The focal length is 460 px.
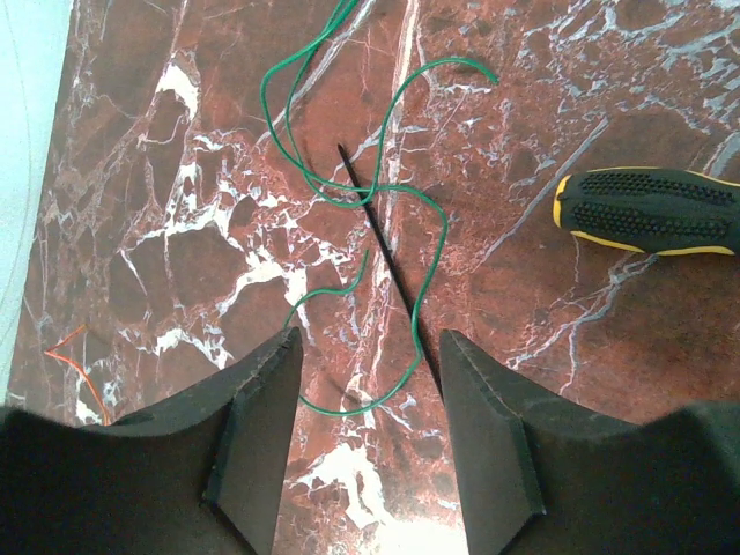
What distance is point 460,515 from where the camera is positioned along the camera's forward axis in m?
0.18

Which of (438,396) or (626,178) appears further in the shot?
(438,396)

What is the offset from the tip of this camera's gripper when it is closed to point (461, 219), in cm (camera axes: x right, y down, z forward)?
(4.2, -4.3, 3.9)

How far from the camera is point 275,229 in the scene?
0.836ft

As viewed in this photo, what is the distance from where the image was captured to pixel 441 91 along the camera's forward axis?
196 mm

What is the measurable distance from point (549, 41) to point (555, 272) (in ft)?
0.29

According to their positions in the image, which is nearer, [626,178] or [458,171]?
[626,178]

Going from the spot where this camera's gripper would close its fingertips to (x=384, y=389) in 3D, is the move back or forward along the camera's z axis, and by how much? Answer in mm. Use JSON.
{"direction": "forward", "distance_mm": 57}

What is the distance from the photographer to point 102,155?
0.39 m

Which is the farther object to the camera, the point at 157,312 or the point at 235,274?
the point at 157,312

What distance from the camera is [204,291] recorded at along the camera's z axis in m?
0.29

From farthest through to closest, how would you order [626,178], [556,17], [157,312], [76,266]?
[76,266]
[157,312]
[556,17]
[626,178]

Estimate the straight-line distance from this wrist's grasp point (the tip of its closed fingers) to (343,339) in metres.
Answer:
0.07

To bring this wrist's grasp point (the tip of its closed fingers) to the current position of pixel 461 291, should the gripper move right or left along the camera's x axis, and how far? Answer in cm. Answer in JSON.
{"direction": "right", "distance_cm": 4.2}

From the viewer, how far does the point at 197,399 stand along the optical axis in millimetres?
85

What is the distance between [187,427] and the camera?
0.06 meters

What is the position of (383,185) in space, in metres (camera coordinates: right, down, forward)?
(0.005, -0.044, 0.211)

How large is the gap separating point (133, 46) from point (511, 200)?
1.161 feet

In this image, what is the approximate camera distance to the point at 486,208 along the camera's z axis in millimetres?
181

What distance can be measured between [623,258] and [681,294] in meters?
0.02

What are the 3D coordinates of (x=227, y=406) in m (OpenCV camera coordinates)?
(-0.026, 0.022, 0.080)

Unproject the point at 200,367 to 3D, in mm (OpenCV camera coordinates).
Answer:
(-111, 56, 292)

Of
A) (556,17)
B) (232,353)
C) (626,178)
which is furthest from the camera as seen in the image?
(232,353)

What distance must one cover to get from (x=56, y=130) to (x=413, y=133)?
17.23 inches

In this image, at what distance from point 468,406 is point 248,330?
191mm

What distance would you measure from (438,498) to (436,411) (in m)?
0.04

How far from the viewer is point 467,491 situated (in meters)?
0.10
